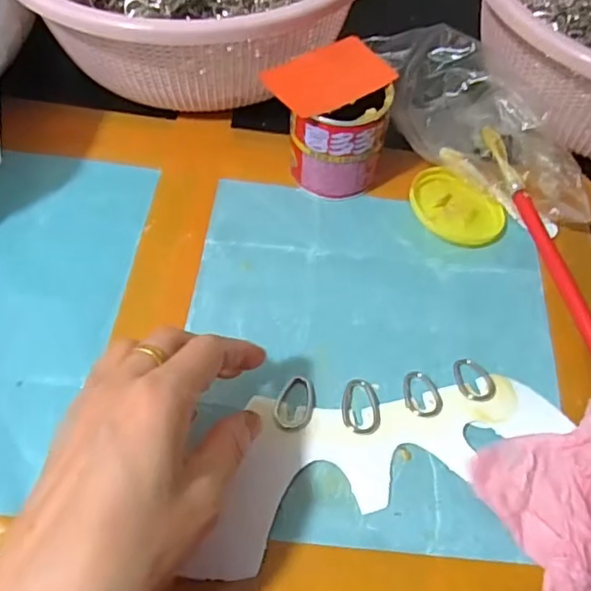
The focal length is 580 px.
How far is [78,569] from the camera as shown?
0.185 meters

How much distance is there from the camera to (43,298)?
1.170ft

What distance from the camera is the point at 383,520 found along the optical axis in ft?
0.957

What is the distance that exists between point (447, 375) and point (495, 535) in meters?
0.089

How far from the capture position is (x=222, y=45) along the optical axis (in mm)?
378

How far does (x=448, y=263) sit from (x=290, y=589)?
0.219 metres

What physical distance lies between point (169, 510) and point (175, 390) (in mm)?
44

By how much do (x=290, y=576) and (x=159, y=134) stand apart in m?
0.324

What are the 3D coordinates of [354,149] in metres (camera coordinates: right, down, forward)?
(0.038, -0.093, 0.370)

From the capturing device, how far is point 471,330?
0.355 m

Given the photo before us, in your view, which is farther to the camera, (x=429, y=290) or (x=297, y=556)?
(x=429, y=290)

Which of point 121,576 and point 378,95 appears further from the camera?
point 378,95

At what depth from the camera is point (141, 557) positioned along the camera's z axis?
191 mm

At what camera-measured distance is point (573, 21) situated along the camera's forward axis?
0.500 metres

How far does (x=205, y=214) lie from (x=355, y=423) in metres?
0.178

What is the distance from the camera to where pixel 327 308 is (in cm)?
36.1

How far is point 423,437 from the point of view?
1.037 feet

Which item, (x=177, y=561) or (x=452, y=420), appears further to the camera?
(x=452, y=420)

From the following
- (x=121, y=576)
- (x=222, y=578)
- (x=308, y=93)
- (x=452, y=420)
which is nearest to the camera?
(x=121, y=576)

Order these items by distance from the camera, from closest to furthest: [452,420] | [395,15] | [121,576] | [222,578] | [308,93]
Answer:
[121,576]
[222,578]
[452,420]
[308,93]
[395,15]

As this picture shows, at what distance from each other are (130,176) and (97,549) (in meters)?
0.290

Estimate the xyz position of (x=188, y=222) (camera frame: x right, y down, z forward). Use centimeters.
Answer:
(-7.3, -5.0, 39.3)

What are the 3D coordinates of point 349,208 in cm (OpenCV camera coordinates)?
(3.8, -6.1, 40.7)
